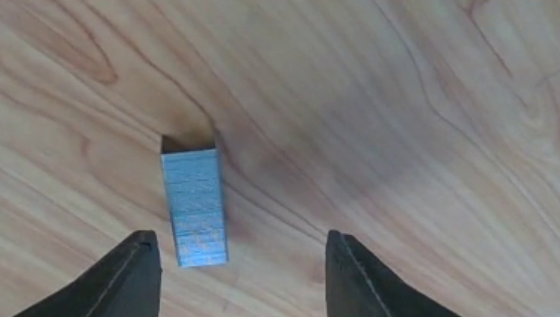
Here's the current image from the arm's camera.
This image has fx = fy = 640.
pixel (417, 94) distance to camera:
147 mm.
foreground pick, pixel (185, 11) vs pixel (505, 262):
Pixel (185, 11).
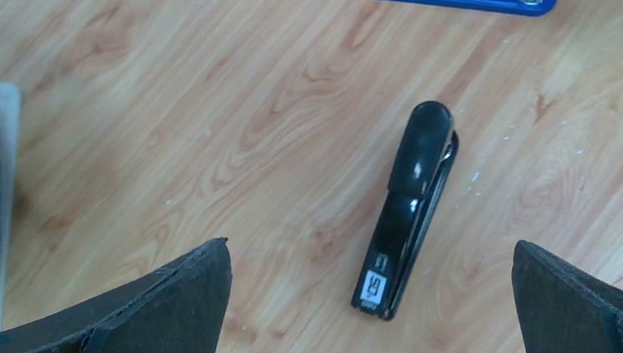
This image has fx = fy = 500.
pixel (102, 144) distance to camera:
443 mm.
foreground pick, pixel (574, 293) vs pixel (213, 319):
Pixel (574, 293).
